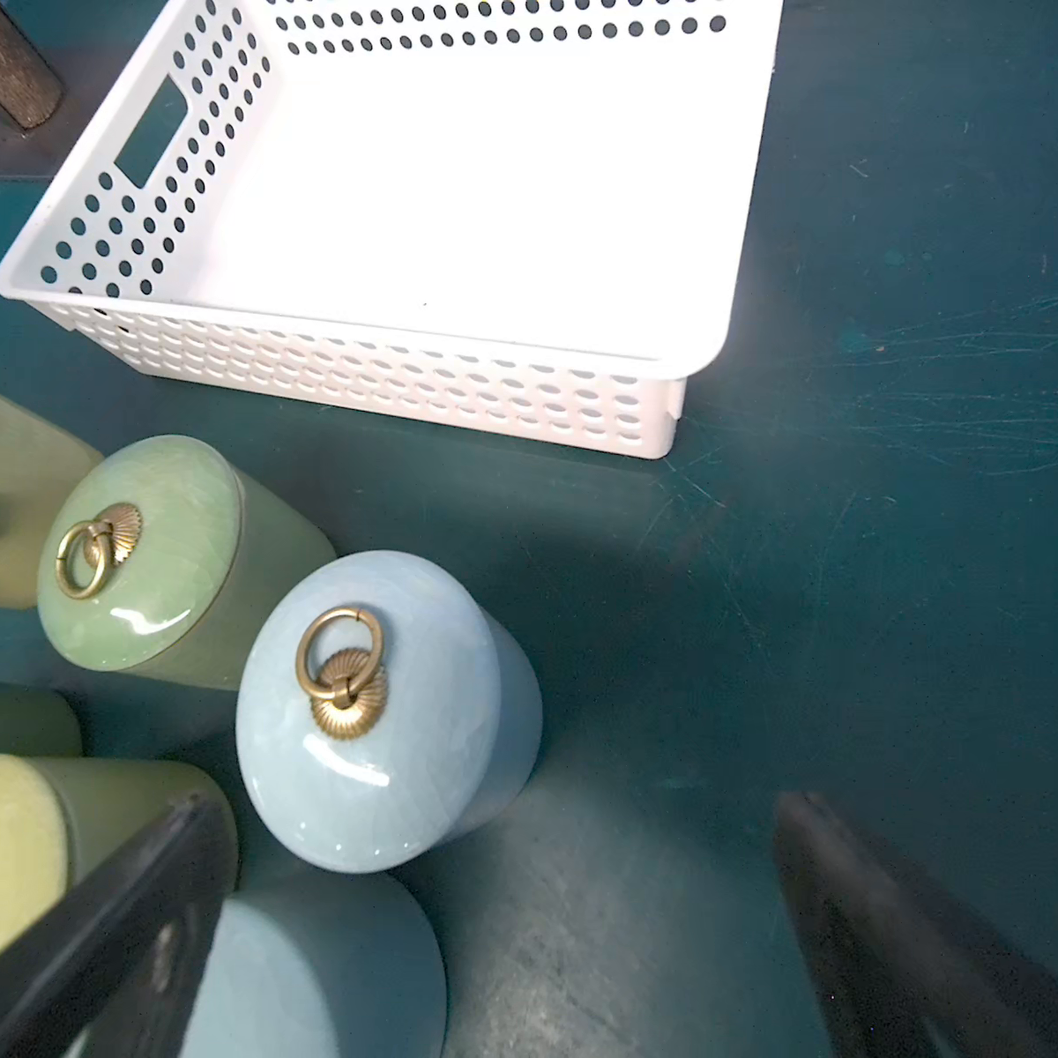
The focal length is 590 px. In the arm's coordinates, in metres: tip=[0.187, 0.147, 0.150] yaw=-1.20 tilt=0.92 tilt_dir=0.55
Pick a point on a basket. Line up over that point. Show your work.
Basket: pixel (410, 211)
Spot straight below the gripper: (580, 819)
Gap right in the image ≈ -0.082 m
Gap up in the image ≈ 0.304 m
Image right, in the arm's axes = (cos(yaw), sin(yaw)) = (cos(-1.20), sin(-1.20)) = (0.362, -0.932)
Image up, in the arm's axes = (-sin(yaw), cos(yaw)) = (0.932, 0.362)
Move = gap right × image right + gap up × image up = -0.082 × (0.362, -0.932) + 0.304 × (0.932, 0.362) = (0.254, 0.186) m
Target = tip + move = (0.187, 0.147) + (0.254, 0.186) = (0.441, 0.333) m
Length of the move = √(0.254² + 0.186²) = 0.315 m
Lined up before moving (within 0.02 m)? 0.315 ≥ 0.02, so no
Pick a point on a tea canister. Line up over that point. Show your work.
Tea canister: pixel (175, 556)
Spot straight below the gripper: (580, 819)
Gap right in the image ≈ -0.124 m
Gap up in the image ≈ 0.075 m
Image right, in the arm's axes = (cos(yaw), sin(yaw)) = (cos(-1.20), sin(-1.20)) = (0.362, -0.932)
Image up, in the arm's axes = (-sin(yaw), cos(yaw)) = (0.932, 0.362)
Move = gap right × image right + gap up × image up = -0.124 × (0.362, -0.932) + 0.075 × (0.932, 0.362) = (0.025, 0.143) m
Target = tip + move = (0.187, 0.147) + (0.025, 0.143) = (0.212, 0.290) m
Length of the move = √(0.025² + 0.143²) = 0.145 m
Lined up before moving (within 0.02 m)? 0.145 ≥ 0.02, so no
